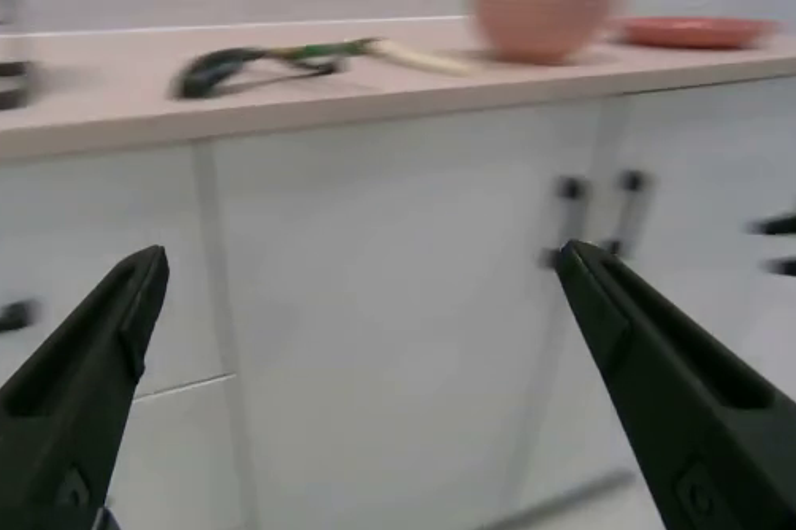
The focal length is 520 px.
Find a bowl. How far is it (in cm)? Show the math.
Position in the image: (538, 30)
Endpoints: (481, 32), (597, 32)
Size in the image = 597 - 481 = 116 px
Actual size ~ 11.0 cm
Distance = focal length * actual size / size in the image = 520 * 11.0 / 116 = 49.3 cm
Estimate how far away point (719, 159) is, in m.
0.607
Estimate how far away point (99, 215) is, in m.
0.372
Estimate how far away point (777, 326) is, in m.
0.738
